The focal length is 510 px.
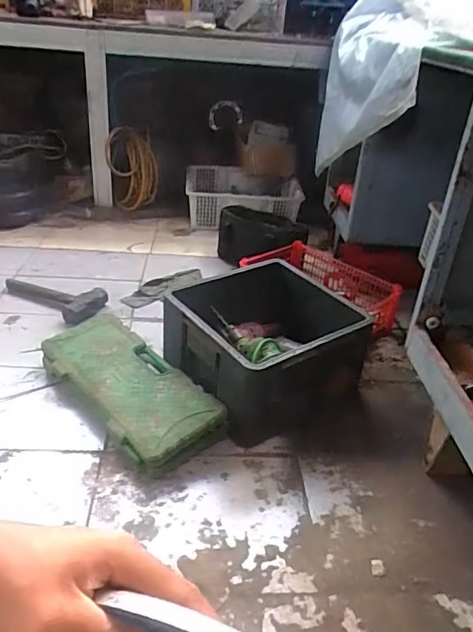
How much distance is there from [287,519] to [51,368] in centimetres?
65.2

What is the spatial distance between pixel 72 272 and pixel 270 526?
111.9cm

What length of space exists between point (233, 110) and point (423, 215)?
1.534m

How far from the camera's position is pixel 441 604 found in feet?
2.752

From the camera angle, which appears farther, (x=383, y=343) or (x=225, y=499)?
(x=383, y=343)

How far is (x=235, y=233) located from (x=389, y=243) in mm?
540

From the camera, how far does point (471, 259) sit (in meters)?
1.024

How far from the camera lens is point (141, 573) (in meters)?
0.267

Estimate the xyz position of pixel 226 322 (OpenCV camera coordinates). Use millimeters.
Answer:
(-25, 17, 1302)

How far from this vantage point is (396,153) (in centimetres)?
135.7

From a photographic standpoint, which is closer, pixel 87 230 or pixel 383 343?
pixel 383 343

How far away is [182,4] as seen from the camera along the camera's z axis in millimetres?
2321

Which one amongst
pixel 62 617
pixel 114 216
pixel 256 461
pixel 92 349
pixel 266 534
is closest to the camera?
pixel 62 617

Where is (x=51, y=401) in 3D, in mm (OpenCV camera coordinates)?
(-423, 195, 1173)

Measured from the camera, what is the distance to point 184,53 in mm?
1776

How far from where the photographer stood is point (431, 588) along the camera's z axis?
33.76 inches

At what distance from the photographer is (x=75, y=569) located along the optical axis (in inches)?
10.17

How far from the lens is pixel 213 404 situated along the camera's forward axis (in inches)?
42.63

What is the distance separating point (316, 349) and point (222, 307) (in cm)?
33.8

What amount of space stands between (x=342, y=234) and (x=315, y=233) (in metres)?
0.295

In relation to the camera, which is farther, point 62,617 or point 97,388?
point 97,388

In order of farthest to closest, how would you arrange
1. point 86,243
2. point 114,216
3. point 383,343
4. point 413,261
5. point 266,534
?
1. point 114,216
2. point 86,243
3. point 413,261
4. point 383,343
5. point 266,534

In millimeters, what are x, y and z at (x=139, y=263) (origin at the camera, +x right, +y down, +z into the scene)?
(-355, -190, 1868)
